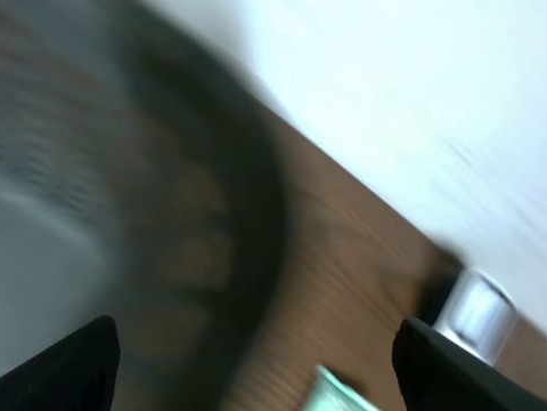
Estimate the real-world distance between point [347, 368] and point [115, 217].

Just about 0.331 metres.

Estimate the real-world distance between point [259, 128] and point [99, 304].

Just about 0.285 metres.

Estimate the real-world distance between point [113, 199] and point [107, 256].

Just about 0.061 metres.

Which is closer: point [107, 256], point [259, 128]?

That would be point [107, 256].

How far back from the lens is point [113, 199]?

The camera is 0.376 metres from point [113, 199].

